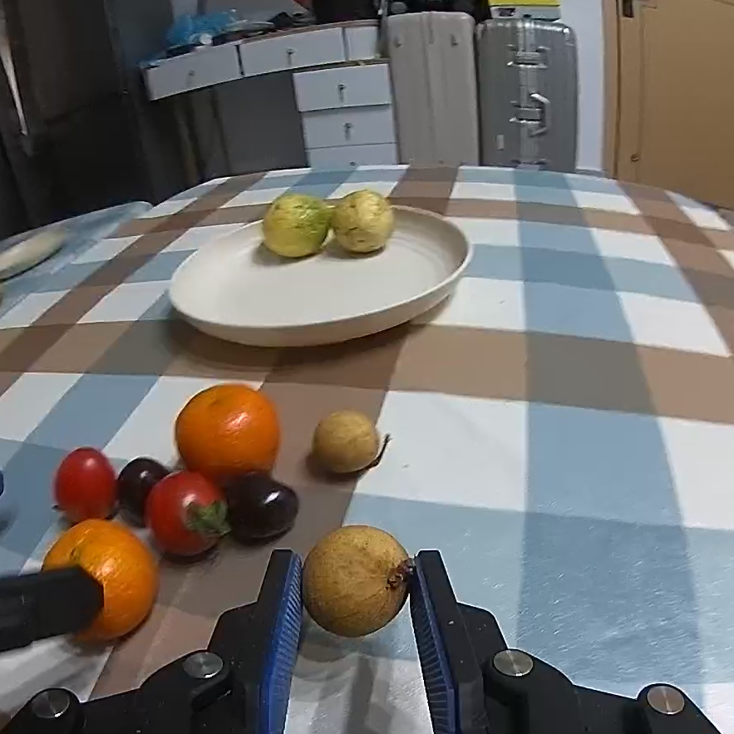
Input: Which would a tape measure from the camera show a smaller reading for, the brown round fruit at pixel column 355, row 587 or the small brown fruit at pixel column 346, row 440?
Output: The brown round fruit
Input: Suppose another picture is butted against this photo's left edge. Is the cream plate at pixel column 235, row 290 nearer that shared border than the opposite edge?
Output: Yes
